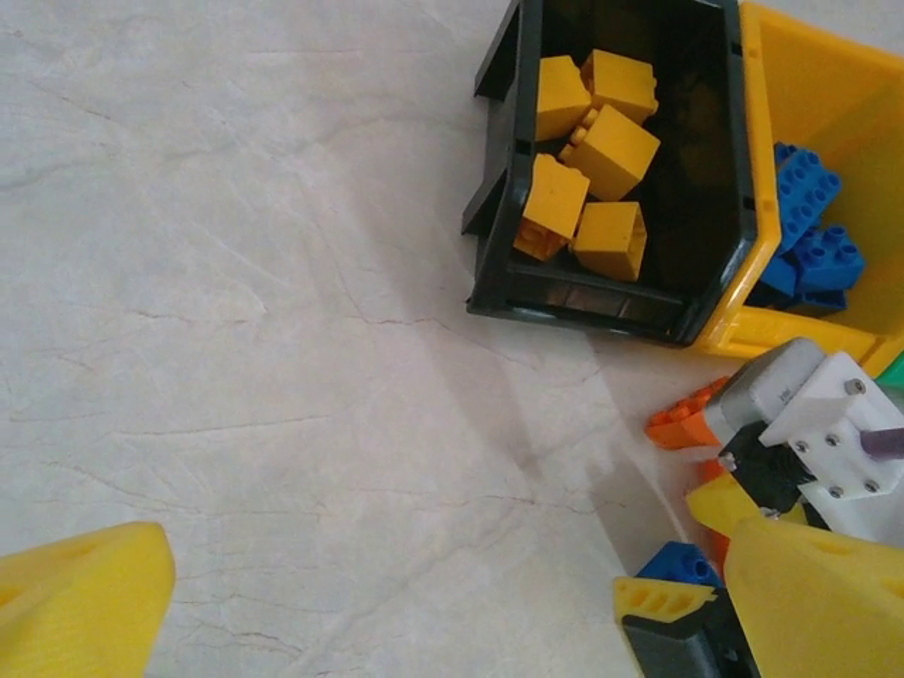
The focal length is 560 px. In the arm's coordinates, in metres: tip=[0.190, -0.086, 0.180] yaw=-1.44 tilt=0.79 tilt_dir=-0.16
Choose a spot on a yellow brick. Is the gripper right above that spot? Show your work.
Yellow brick: pixel (562, 98)
Where the gripper would land: (342, 524)
Gap right in the picture ≈ 0.103 m
Gap up in the picture ≈ 0.215 m
Picture right, in the arm's axes = (cos(yaw), sin(yaw)) = (cos(-1.44), sin(-1.44)) = (0.130, -0.991)
Picture up, in the arm's axes = (-sin(yaw), cos(yaw)) = (0.991, 0.130)
Move = gap right × picture right + gap up × picture up = 0.103 × (0.130, -0.991) + 0.215 × (0.991, 0.130) = (0.226, -0.074) m
Target = tip + move = (0.190, -0.086) + (0.226, -0.074) = (0.416, -0.160) m
Distance to move = √(0.226² + (-0.074)²) = 0.238 m
Lined up (within 0.02 m)? 0.238 ≥ 0.02, so no
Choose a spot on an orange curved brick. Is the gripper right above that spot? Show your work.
Orange curved brick: pixel (680, 427)
Where the gripper would land: (342, 524)
Gap right in the picture ≈ 0.159 m
Gap up in the picture ≈ 0.044 m
Picture right, in the arm's axes = (cos(yaw), sin(yaw)) = (cos(-1.44), sin(-1.44)) = (0.130, -0.991)
Picture up, in the arm's axes = (-sin(yaw), cos(yaw)) = (0.991, 0.130)
Move = gap right × picture right + gap up × picture up = 0.159 × (0.130, -0.991) + 0.044 × (0.991, 0.130) = (0.064, -0.152) m
Target = tip + move = (0.190, -0.086) + (0.064, -0.152) = (0.254, -0.238) m
Distance to move = √(0.064² + (-0.152)²) = 0.165 m
Lined up (within 0.02 m)? 0.165 ≥ 0.02, so no
